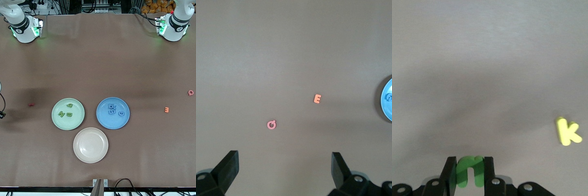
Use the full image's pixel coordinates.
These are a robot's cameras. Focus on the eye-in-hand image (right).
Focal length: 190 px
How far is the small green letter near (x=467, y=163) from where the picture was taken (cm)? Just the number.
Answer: 14.3
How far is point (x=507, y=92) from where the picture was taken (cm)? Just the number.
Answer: 20.8
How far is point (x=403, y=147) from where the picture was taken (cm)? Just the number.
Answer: 21.4
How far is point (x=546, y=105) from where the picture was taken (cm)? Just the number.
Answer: 21.3
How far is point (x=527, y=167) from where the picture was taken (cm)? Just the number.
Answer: 22.8
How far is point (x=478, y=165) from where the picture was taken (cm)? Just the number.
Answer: 14.5
